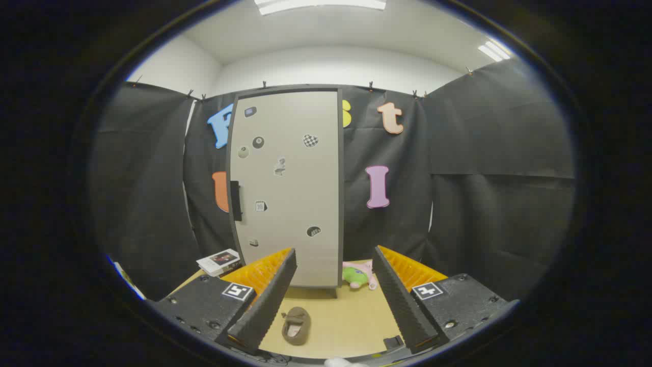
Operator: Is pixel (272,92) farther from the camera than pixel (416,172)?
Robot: No.
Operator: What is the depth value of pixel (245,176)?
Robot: 0.454 metres.
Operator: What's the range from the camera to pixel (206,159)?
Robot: 1.026 metres.
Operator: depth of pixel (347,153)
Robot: 1.092 metres.
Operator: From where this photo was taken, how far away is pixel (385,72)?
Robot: 1.011 metres.
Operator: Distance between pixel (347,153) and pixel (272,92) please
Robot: 0.739 metres.
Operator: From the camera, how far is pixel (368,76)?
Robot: 1.029 metres.
